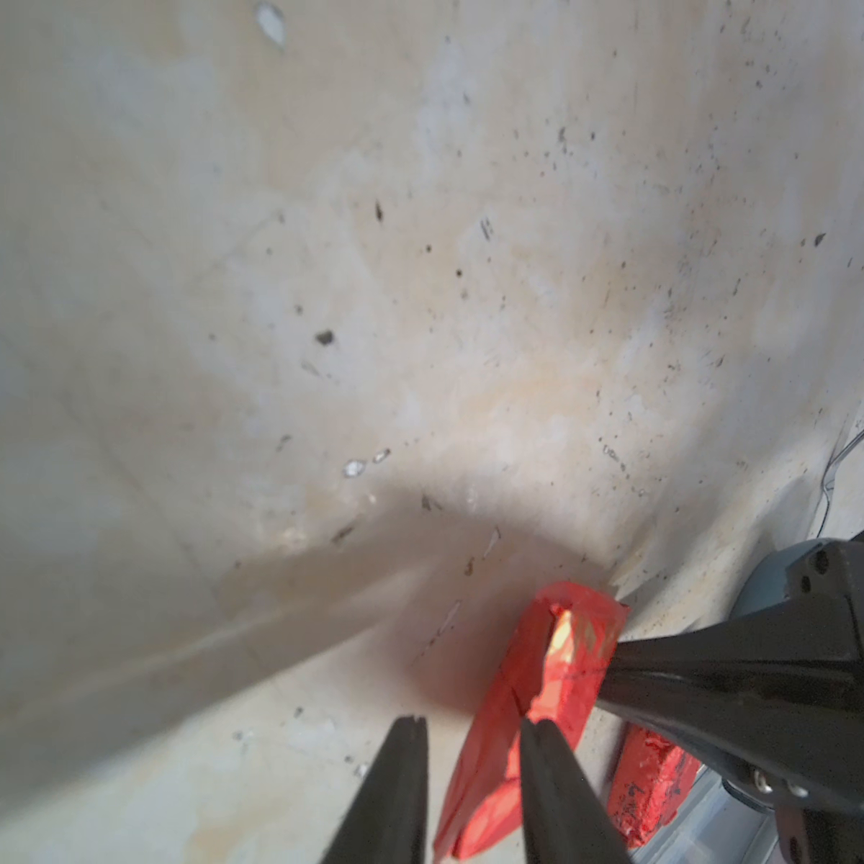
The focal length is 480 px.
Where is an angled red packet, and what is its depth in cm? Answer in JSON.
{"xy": [657, 769], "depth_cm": 21.5}
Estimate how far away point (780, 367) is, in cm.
20.8
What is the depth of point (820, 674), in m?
0.137
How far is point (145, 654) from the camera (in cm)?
8.1
